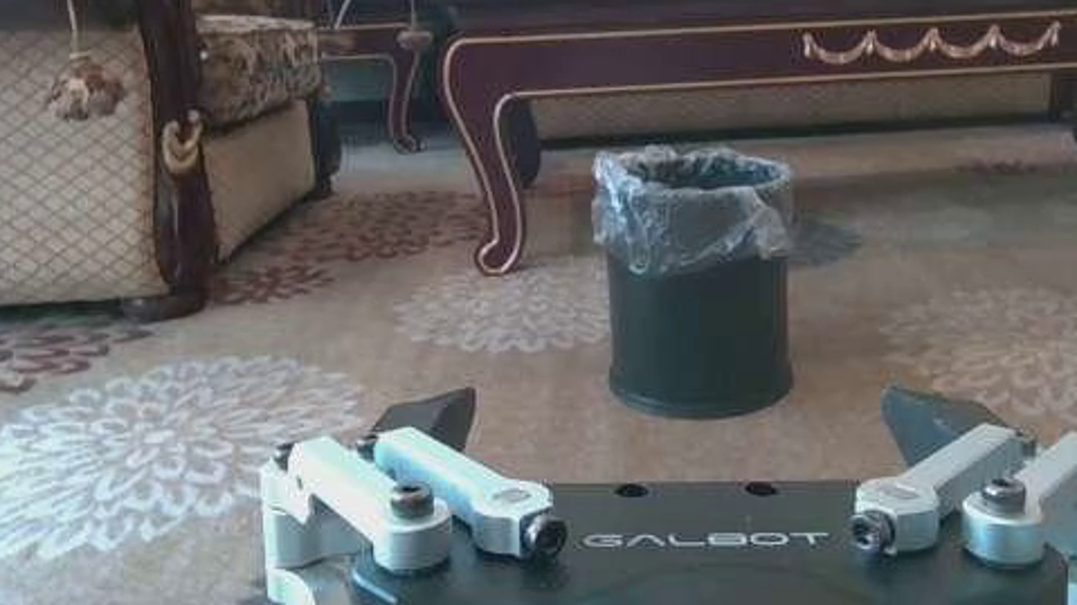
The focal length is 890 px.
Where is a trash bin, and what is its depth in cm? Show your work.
Pixel: (689, 226)
Edge pixels: (610, 282), (785, 282)
Size in pixels = 785 - 610 = 175 px
Physical size ≈ 20.0 cm
Depth = focal length · physical size / size in pixels = 890 · 20.0 / 175 = 101.7 cm
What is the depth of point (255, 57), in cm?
160.8
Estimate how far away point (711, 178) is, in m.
1.13
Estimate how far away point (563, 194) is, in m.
2.17
